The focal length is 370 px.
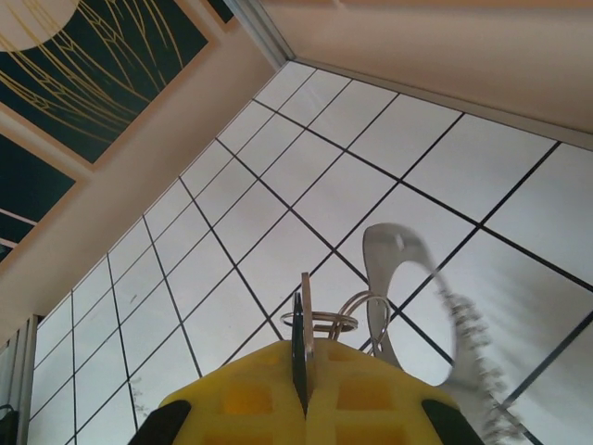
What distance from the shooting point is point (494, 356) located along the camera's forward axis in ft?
0.837

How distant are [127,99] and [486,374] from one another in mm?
664

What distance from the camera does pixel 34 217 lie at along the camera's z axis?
656 millimetres

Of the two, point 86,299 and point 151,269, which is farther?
point 86,299

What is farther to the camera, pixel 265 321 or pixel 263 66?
pixel 263 66

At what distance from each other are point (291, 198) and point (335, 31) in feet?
0.816

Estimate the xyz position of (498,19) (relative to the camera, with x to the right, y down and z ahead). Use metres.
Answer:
(0.164, -0.168, 0.295)

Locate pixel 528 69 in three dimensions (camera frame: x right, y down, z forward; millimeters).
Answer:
(198, -133, 308)

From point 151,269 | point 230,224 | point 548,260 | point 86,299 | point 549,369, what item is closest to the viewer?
point 549,369

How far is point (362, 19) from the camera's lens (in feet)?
1.435

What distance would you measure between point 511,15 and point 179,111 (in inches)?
22.22

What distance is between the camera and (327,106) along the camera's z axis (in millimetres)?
532

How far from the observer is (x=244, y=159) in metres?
0.585

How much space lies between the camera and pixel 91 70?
0.597 m

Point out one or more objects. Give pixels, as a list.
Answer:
- keyring (466, 326)

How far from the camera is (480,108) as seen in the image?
0.374 meters

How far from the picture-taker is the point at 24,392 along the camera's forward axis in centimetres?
59.1

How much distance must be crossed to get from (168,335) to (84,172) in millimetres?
377
